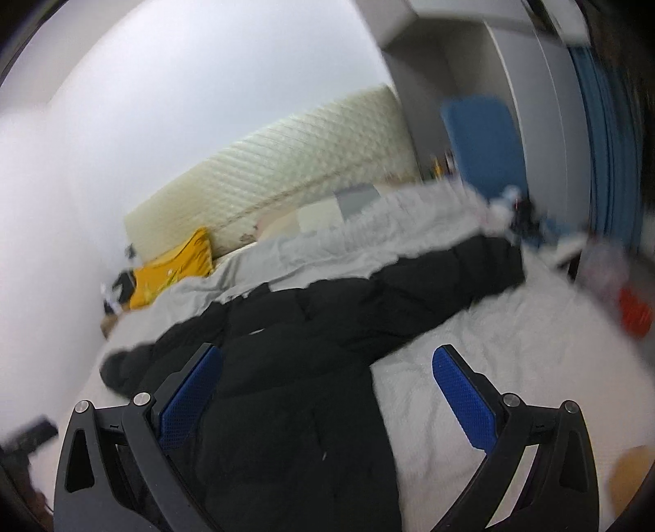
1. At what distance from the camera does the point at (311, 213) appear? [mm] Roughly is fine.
About 1012 mm.
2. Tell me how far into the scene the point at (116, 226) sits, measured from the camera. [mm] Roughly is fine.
About 1341 mm.
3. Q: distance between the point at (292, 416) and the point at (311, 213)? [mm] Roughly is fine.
About 825 mm.
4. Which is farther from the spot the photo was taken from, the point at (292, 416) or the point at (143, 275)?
The point at (143, 275).
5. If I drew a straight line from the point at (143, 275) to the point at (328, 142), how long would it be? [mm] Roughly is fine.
About 1311 mm.
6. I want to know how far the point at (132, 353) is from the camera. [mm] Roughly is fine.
About 523 mm.
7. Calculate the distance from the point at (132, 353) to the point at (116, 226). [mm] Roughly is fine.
About 1399 mm.
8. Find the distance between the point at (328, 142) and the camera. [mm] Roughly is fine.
About 1123 mm.
